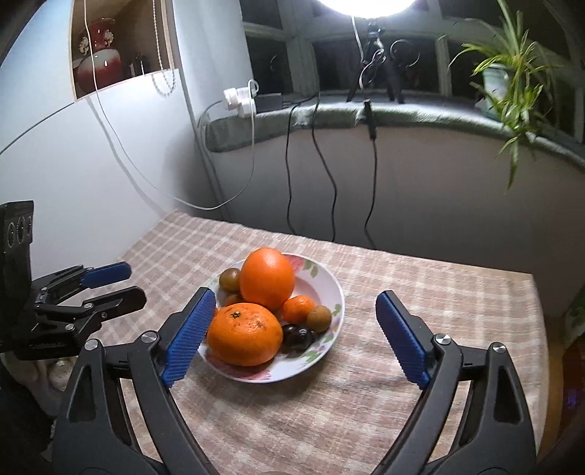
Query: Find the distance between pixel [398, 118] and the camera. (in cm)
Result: 31.3 cm.
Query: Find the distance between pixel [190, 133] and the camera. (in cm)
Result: 56.2 cm.
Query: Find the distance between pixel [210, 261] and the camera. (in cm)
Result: 37.3 cm.
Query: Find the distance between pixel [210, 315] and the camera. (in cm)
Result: 10.4 cm.
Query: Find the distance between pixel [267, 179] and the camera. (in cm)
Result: 53.6 cm.
